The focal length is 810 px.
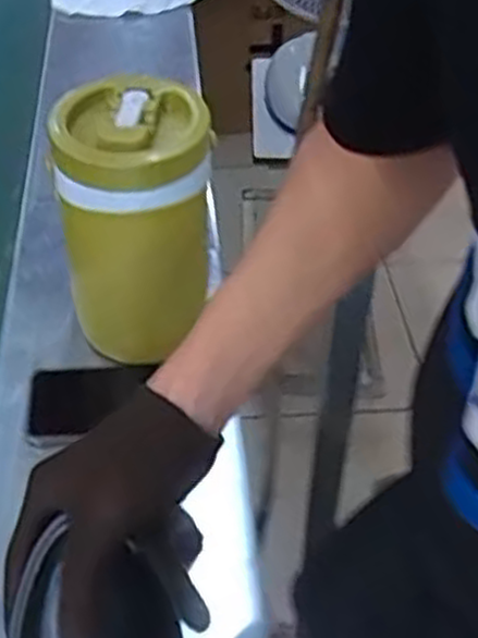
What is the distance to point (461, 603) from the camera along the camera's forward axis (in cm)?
43.3

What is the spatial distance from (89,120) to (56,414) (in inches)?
10.76

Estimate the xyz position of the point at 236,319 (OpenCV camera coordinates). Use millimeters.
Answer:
(-2, -1, 440)

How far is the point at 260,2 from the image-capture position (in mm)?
1890

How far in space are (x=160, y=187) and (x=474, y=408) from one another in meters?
0.38

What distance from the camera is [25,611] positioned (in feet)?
1.41

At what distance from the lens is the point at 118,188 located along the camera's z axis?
611 millimetres

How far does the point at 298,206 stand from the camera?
44.9 centimetres

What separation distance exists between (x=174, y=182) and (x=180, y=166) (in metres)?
0.01

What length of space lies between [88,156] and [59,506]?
28.9cm

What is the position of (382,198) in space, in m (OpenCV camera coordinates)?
(0.076, -0.066, 0.443)

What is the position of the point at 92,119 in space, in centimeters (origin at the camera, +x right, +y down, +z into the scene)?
(-12.2, -16.5, 64.3)

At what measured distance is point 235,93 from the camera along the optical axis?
204.5 centimetres

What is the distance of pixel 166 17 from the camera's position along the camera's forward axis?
1234mm

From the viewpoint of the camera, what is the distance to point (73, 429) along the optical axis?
74.4cm

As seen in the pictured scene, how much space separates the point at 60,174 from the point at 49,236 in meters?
0.31

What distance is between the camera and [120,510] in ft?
1.34

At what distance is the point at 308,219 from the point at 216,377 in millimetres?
99
